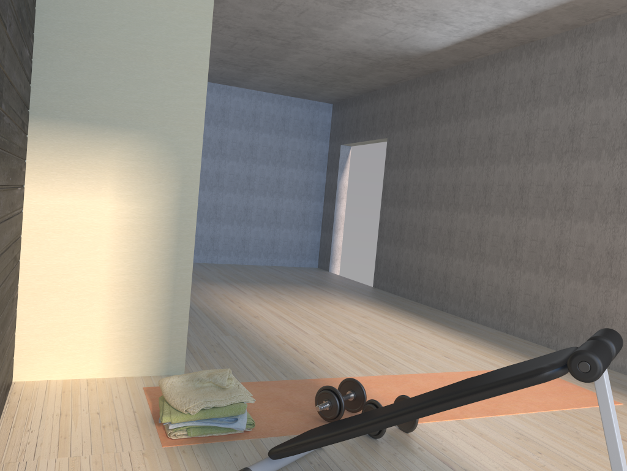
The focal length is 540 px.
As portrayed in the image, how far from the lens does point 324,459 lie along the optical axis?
2.26m

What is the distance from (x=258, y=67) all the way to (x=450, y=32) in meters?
2.85

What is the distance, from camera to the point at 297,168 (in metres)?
8.96

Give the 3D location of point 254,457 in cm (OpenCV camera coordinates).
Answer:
(-24, 91, 222)

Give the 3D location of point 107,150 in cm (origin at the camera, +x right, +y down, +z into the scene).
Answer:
(-110, -45, 289)

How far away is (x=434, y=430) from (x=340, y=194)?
20.8 feet

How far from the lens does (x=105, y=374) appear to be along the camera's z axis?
2985mm

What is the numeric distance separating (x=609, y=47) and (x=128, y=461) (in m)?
4.51

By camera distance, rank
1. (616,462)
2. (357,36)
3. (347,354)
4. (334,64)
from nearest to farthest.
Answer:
(616,462) → (347,354) → (357,36) → (334,64)

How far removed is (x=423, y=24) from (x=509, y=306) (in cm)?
274

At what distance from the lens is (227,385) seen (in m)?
2.54

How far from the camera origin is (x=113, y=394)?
2.76m

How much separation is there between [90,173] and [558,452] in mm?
2704

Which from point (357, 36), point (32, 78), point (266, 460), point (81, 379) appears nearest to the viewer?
point (266, 460)

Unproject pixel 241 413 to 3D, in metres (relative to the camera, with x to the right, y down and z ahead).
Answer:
(-0.32, 0.78, 2.38)

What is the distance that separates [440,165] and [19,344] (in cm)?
480

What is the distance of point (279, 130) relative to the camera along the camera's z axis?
8.77 meters

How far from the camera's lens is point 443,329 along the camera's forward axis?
510cm

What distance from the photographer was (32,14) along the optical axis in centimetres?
255

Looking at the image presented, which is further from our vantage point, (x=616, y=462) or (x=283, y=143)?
(x=283, y=143)

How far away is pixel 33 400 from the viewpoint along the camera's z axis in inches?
102

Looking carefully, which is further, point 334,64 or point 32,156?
point 334,64

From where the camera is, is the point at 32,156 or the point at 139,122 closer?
the point at 32,156
